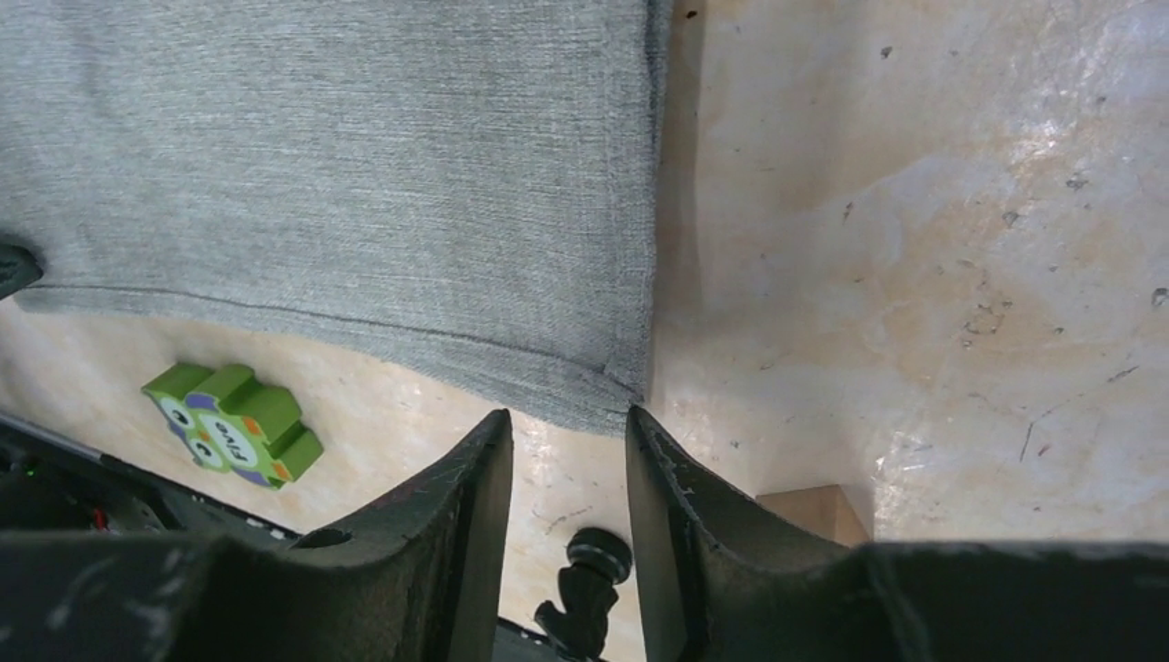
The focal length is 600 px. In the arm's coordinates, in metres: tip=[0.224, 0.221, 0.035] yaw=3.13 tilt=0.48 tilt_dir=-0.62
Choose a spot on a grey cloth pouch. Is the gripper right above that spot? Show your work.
Grey cloth pouch: pixel (346, 173)
Where the gripper would land: (591, 382)
Gap right in the picture ≈ -0.070 m
Gap up in the picture ≈ 0.047 m
Picture right, in the arm's axes = (cos(yaw), sin(yaw)) = (cos(3.13), sin(3.13)) = (-1.000, 0.012)
Picture up, in the arm's axes = (-sin(yaw), cos(yaw)) = (-0.012, -1.000)
Move = gap right · picture right + gap up · picture up = -0.070 · (-1.000, 0.012) + 0.047 · (-0.012, -1.000) = (0.069, -0.048) m
Goal = tip + move = (0.224, 0.221) + (0.069, -0.048) = (0.293, 0.173) m
Length of the move = √(0.069² + (-0.048)²) = 0.084 m
Lined up (within 0.02 m)? 0.084 ≥ 0.02, so no
